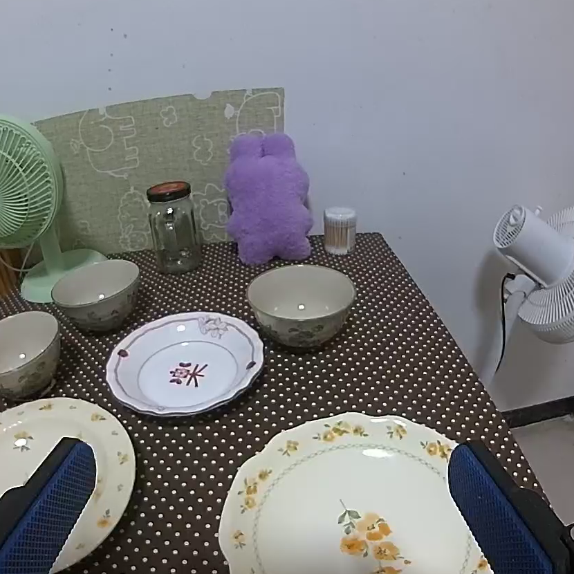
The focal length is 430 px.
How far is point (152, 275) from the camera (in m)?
0.680
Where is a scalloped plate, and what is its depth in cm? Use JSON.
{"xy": [361, 535], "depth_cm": 29.1}
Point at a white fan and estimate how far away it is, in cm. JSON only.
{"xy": [561, 276], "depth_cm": 64.1}
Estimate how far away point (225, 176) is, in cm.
67.3
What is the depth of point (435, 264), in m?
0.849
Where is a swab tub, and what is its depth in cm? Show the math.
Position in the image: (340, 231)
Endpoints: (339, 207), (339, 255)
Apparent span = 255 − 207 = 48 px
Real span ≈ 8.0 cm
Distance = focal length × real span ÷ apparent span = 430 × 8.0 ÷ 48 = 71.7 cm
